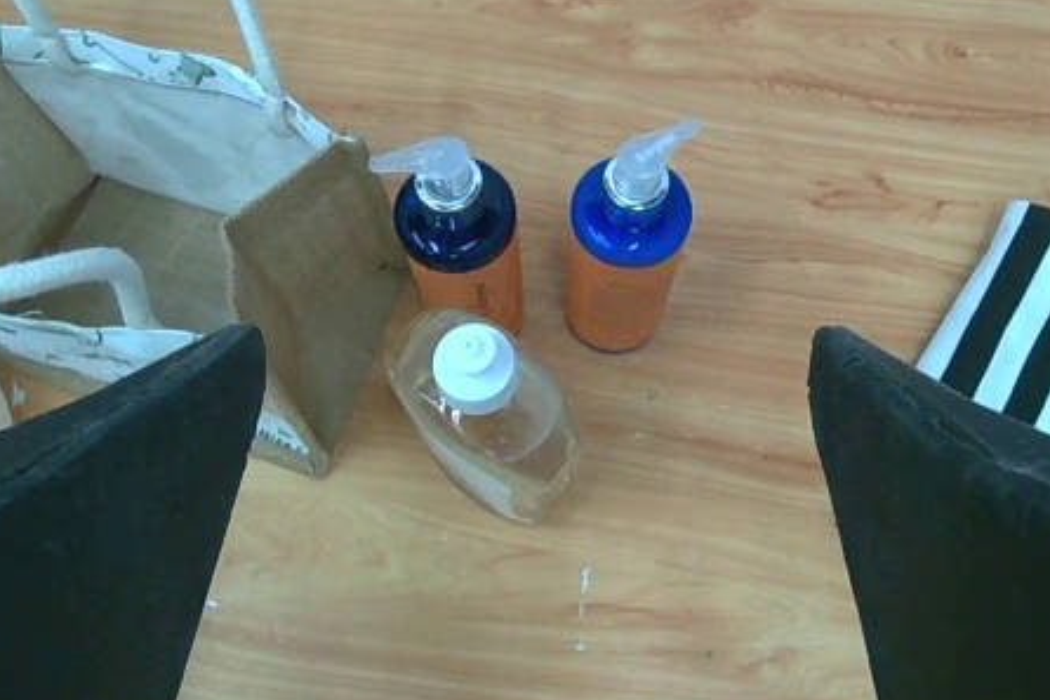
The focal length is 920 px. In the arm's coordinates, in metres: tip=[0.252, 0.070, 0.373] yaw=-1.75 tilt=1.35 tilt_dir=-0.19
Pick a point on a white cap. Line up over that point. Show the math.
White cap: at (476, 354)
Going straight down, the gripper lands at: (540, 596)
Offset right in the picture ~ -0.023 m
Offset up in the picture ~ 0.061 m
Picture right, in the arm's axes = (cos(yaw), sin(yaw)) = (cos(-1.75), sin(-1.75)) = (-0.178, -0.984)
Picture up, in the arm's axes = (-sin(yaw), cos(yaw)) = (0.984, -0.178)
Move = offset right * picture right + offset up * picture up = -0.023 * (-0.178, -0.984) + 0.061 * (0.984, -0.178) = (0.064, 0.012) m
Goal = tip + move = (0.252, 0.070) + (0.064, 0.012) = (0.316, 0.082) m
Distance to move = sqrt(0.064**2 + 0.012**2) = 0.065 m
Already lined up (within 0.02 m)? 0.065 >= 0.02, so no
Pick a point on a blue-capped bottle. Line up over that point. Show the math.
Blue-capped bottle: at (634, 210)
Going straight down, the gripper lands at: (540, 596)
Offset right in the picture ~ 0.039 m
Offset up in the picture ~ 0.138 m
Picture right, in the arm's axes = (cos(yaw), sin(yaw)) = (cos(-1.75), sin(-1.75)) = (-0.178, -0.984)
Picture up, in the arm's axes = (-sin(yaw), cos(yaw)) = (0.984, -0.178)
Move = offset right * picture right + offset up * picture up = 0.039 * (-0.178, -0.984) + 0.138 * (0.984, -0.178) = (0.129, -0.063) m
Goal = tip + move = (0.252, 0.070) + (0.129, -0.063) = (0.381, 0.007) m
Distance to move = sqrt(0.129**2 + (-0.063)**2) = 0.144 m
Already lined up (within 0.02 m)? 0.144 >= 0.02, so no
